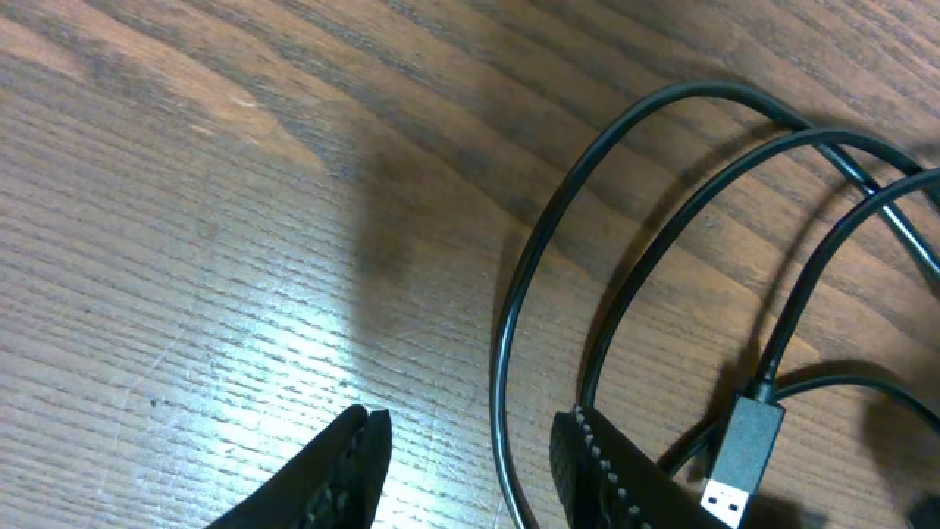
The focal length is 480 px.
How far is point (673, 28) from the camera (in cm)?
13.0
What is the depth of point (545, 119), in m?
0.129
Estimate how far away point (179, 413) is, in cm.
12.9
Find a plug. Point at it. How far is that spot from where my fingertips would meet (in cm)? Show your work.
Where the fingertips would meet: pixel (469, 434), depth ≈ 9.5 cm
Plug: pixel (752, 428), depth ≈ 13.9 cm
Ahead = object depth − fingertip depth = 13.9 − 9.5 = 4.4 cm
Right of the fingertips ≈ 8.3 cm
Down from the fingertips ≈ 1.4 cm
Distance = √(ahead² + right² + down²) = √(4.4² + 8.3² + 1.4²) = 9.5 cm
